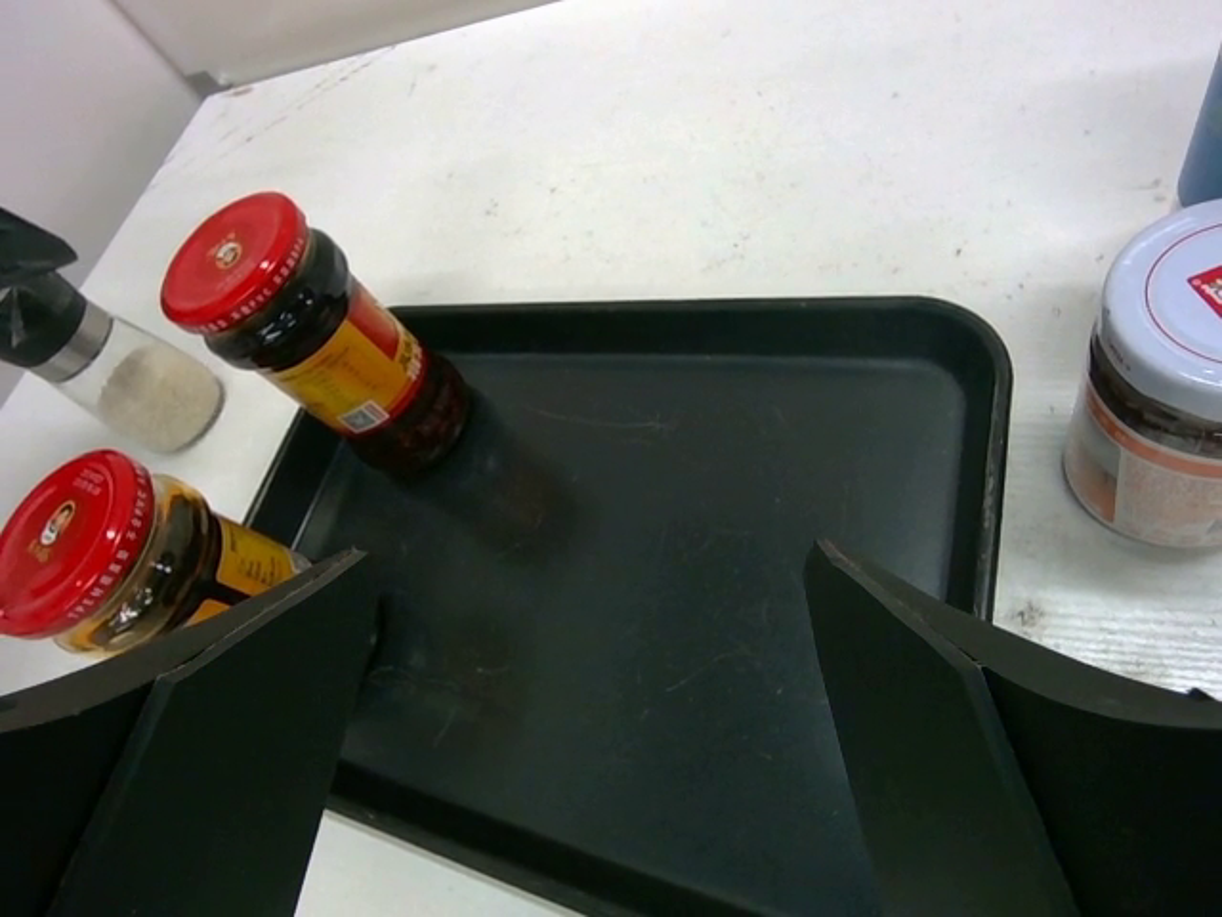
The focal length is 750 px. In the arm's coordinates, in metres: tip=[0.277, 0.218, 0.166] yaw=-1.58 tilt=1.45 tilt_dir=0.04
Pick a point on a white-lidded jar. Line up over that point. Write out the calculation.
White-lidded jar: at (1142, 449)
Spot straight below the gripper: (764, 724)
Offset right in the picture ≈ 0.124 m
Offset up in the picture ≈ 0.046 m
Picture right, in the arm's axes = (cos(yaw), sin(yaw)) = (cos(-1.58), sin(-1.58)) = (-0.009, -1.000)
Picture up, in the arm's axes = (-sin(yaw), cos(yaw)) = (1.000, -0.009)
Move = offset right × picture right + offset up × picture up = 0.124 × (-0.009, -1.000) + 0.046 × (1.000, -0.009) = (0.045, -0.124) m
Target = tip + move = (0.277, 0.218) + (0.045, -0.124) = (0.322, 0.094) m
Distance to move = √(0.045² + (-0.124)²) = 0.132 m
Lined up to begin with (within 0.02 m)? 0.132 ≥ 0.02, so no
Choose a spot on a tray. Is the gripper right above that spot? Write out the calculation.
Tray: at (592, 721)
Spot straight below the gripper: (764, 724)
Offset right in the picture ≈ -0.065 m
Offset up in the picture ≈ 0.007 m
Picture right, in the arm's axes = (cos(yaw), sin(yaw)) = (cos(-1.58), sin(-1.58)) = (-0.009, -1.000)
Picture up, in the arm's axes = (-sin(yaw), cos(yaw)) = (1.000, -0.009)
Move = offset right × picture right + offset up × picture up = -0.065 × (-0.009, -1.000) + 0.007 × (1.000, -0.009) = (0.008, 0.065) m
Target = tip + move = (0.277, 0.218) + (0.008, 0.065) = (0.285, 0.283) m
Distance to move = √(0.008² + 0.065²) = 0.065 m
Lined up (within 0.02 m)? 0.065 ≥ 0.02, so no
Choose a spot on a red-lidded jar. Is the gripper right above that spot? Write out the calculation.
Red-lidded jar: at (260, 281)
Spot straight below the gripper: (764, 724)
Offset right in the picture ≈ -0.137 m
Offset up in the picture ≈ 0.141 m
Picture right, in the arm's axes = (cos(yaw), sin(yaw)) = (cos(-1.58), sin(-1.58)) = (-0.009, -1.000)
Picture up, in the arm's axes = (-sin(yaw), cos(yaw)) = (1.000, -0.009)
Move = offset right × picture right + offset up × picture up = -0.137 × (-0.009, -1.000) + 0.141 × (1.000, -0.009) = (0.142, 0.136) m
Target = tip + move = (0.277, 0.218) + (0.142, 0.136) = (0.419, 0.354) m
Distance to move = √(0.142² + 0.136²) = 0.197 m
Lined up (within 0.02 m)? 0.197 ≥ 0.02, so no
